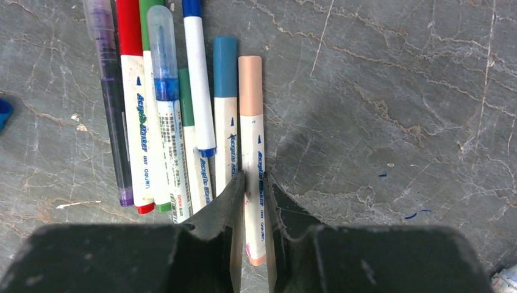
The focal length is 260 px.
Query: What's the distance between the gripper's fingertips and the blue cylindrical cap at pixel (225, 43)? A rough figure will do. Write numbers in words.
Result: Three inches.
